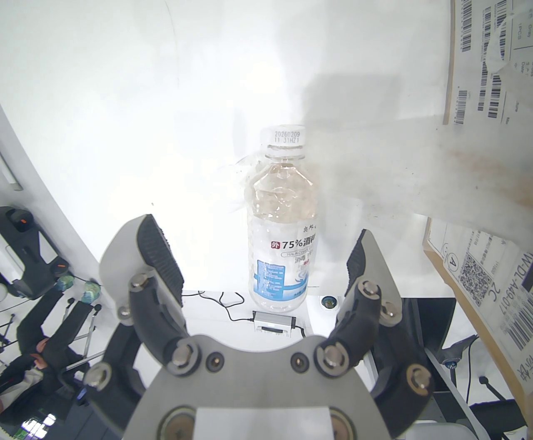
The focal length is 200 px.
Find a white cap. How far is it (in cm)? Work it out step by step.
Position in the image: (280, 135)
Endpoints: (268, 135), (304, 136)
Apparent size = √((304 − 268)² + (136 − 135)²) = 36 px
Physical size ≈ 2.6 cm
Distance = focal length × physical size / apparent size = 200 × 2.6 / 36 = 14.4 cm
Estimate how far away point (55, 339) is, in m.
1.321
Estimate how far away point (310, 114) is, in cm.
16.4
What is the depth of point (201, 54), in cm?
15.6
